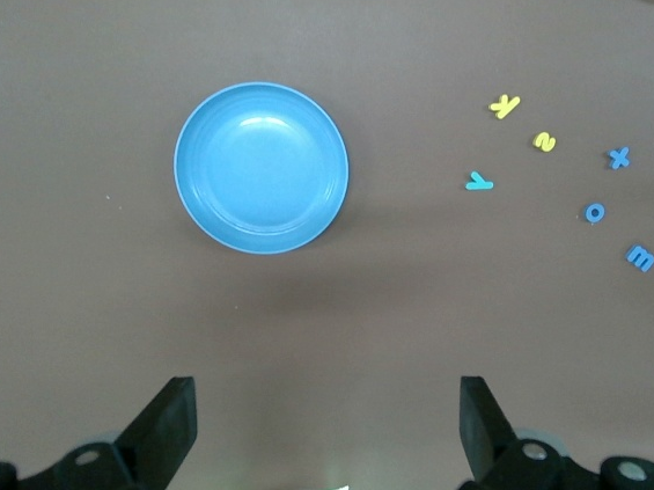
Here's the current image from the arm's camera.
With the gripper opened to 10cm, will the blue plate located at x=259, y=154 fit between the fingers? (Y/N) N
